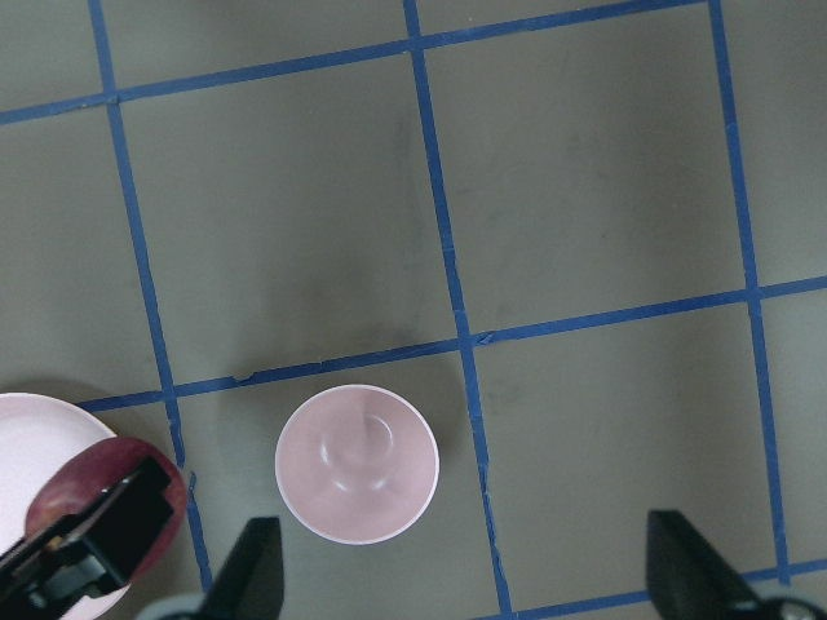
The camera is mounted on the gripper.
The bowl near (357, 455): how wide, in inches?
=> 4.8 in.
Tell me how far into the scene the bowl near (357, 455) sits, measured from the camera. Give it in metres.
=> 0.493 m.
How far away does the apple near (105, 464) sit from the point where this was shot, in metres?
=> 0.332 m.
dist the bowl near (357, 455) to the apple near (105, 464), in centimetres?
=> 20.6 cm.
